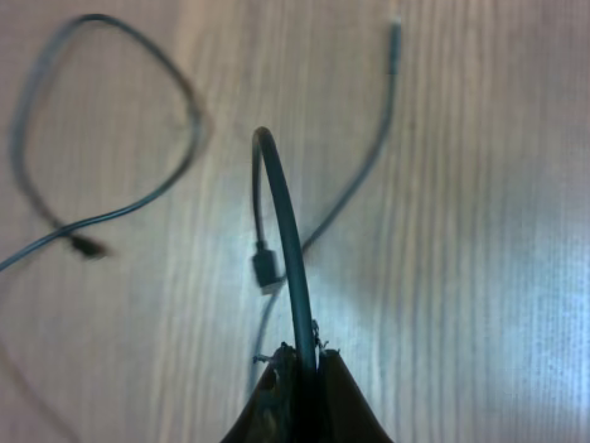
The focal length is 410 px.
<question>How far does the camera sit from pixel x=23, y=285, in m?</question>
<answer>0.339 meters</answer>
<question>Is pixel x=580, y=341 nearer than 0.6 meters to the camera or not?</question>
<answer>Yes</answer>
